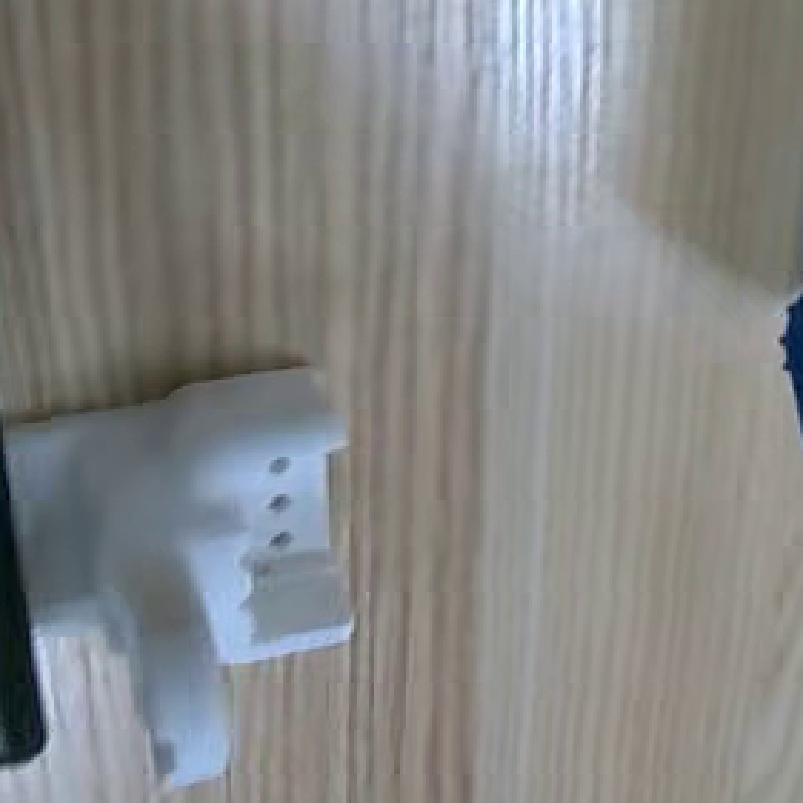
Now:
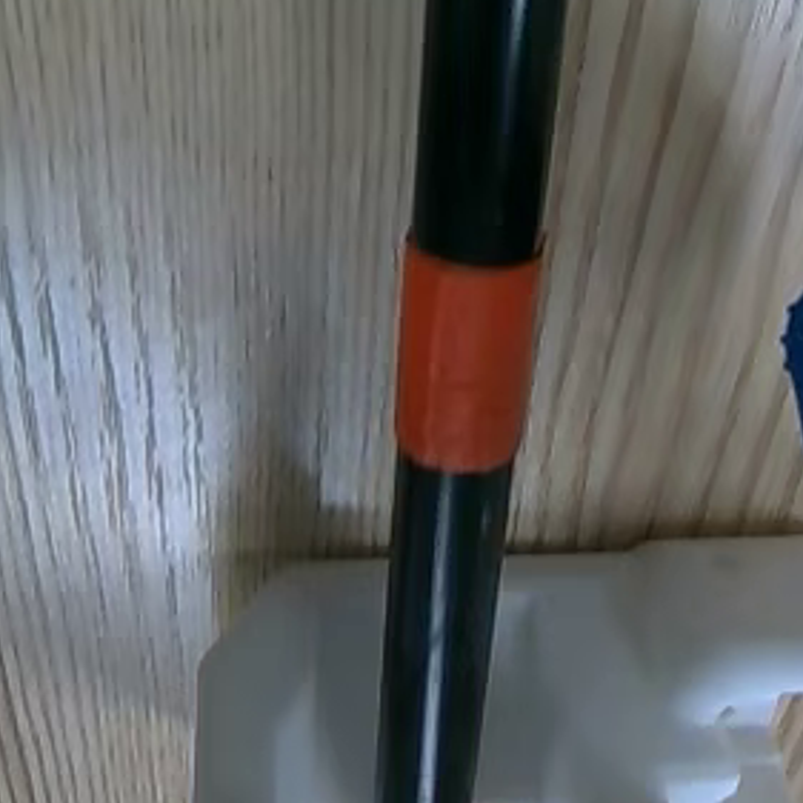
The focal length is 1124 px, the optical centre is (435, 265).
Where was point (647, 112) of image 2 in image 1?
[69, 17]
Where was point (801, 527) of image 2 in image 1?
[300, 359]
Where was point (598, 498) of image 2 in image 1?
[126, 355]
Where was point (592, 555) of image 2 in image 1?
[133, 406]
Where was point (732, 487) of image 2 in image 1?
[233, 331]
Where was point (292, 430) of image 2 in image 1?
out of view
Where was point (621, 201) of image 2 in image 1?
[70, 91]
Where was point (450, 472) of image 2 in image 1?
out of view
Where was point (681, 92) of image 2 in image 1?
out of view
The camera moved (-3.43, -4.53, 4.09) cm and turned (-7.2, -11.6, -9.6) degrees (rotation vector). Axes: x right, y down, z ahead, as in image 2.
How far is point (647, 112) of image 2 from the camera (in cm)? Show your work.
Same point in image 1: (69, 17)
Lens distortion: small
Without the rotation = (69, 17) rotated by (7.2, 11.6, 9.6) degrees = (356, -162)
Shift in x = 356 − 647 = -291 px
Pixels from centre = 356 − 435 = -79 px
Depth = (focal length × move right − pixels from centre × move ahead) ÷ shift = (1124 × (-3.43) − (-79) × 4.09) ÷ (-291) = (-3855.32 − (-323.11)) ÷ (-291) = -3532.21 ÷ (-291) = 12.1 cm
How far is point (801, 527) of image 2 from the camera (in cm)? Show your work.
Same point in image 1: (300, 359)
Lens distortion: small
Without the rotation = (300, 359) rotated by (7.2, 11.6, 9.6) degrees = (526, 213)
Shift in y = 213 − 527 = -314 px
Pixels from centre = 213 − 265 = -52 px
Depth = (focal length × move down − pixels from centre × move ahead) ÷ shift = (1124 × (-4.53) − (-52) × 4.09) ÷ (-314) = (-5091.72 − (-212.68)) ÷ (-314) = -4879.04 ÷ (-314) = 15.5 cm
